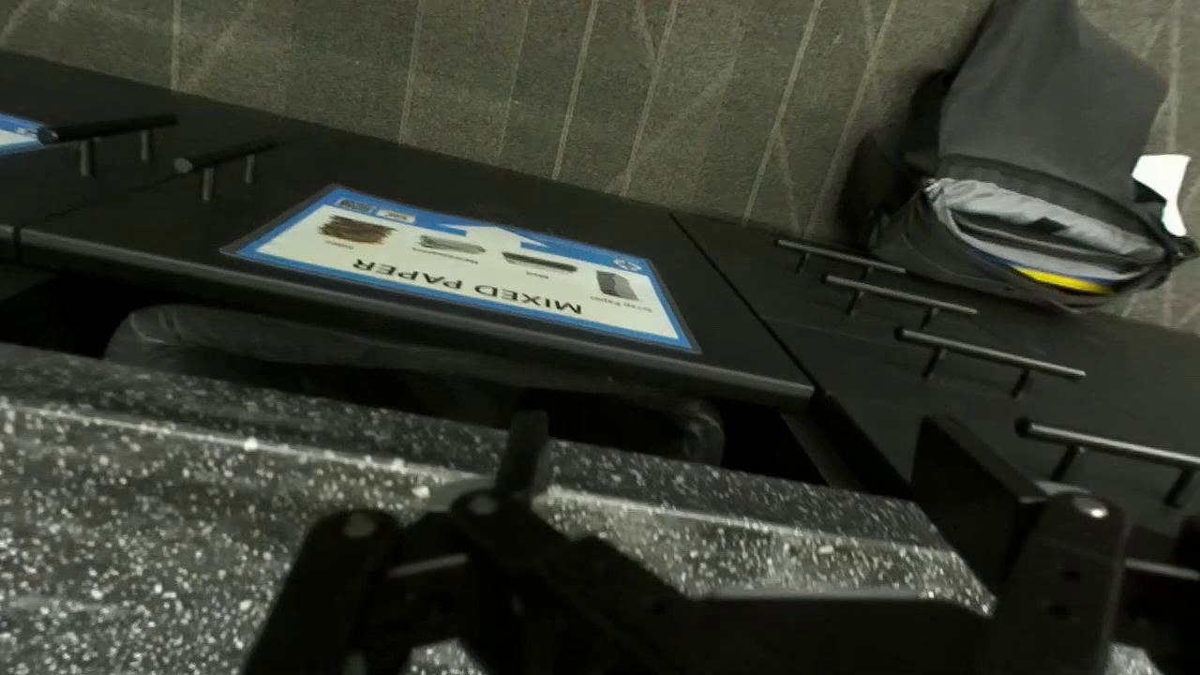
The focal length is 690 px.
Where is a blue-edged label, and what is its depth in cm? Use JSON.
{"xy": [356, 237], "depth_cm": 48.3}
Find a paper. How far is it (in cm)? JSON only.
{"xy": [1160, 170], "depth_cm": 110.8}
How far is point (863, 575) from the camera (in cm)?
25.3
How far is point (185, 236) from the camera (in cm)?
40.4
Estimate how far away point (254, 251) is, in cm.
40.8
